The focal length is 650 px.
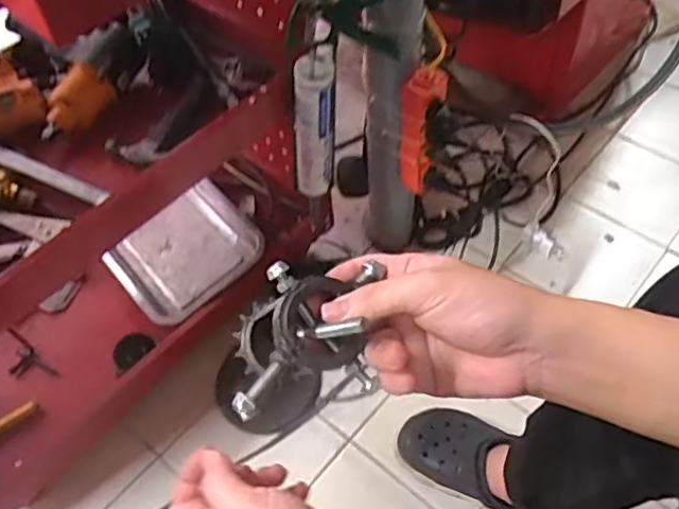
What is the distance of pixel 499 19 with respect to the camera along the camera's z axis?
42.10 inches

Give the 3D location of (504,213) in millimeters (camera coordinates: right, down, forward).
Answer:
(289, -72, 1147)

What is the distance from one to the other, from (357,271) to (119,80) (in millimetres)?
638

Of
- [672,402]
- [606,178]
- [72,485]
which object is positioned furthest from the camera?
[606,178]

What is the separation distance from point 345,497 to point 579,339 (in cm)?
74.7

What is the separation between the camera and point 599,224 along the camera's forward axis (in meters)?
1.172

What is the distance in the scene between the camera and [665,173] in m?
1.239

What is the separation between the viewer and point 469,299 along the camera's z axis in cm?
32.0

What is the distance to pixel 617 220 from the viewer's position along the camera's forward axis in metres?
1.179

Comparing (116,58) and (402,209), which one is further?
(402,209)

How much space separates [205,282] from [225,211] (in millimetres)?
128

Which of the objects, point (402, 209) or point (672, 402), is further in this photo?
point (402, 209)

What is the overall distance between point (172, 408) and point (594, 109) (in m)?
1.012

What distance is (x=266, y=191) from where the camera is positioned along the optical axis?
45.86 inches

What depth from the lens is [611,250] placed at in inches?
44.78

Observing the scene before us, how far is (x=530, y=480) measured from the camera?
0.689 metres

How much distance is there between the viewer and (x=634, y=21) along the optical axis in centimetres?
150.7

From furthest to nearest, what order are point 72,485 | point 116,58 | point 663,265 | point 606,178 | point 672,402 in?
point 606,178, point 663,265, point 72,485, point 116,58, point 672,402

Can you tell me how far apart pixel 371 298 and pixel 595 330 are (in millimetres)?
111

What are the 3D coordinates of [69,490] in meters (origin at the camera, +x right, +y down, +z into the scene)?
(-0.398, 0.347, 0.961)

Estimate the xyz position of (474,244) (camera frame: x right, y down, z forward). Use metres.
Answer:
(0.244, -0.018, 1.181)

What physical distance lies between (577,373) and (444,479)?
1.923ft

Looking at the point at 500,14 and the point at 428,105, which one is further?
the point at 500,14
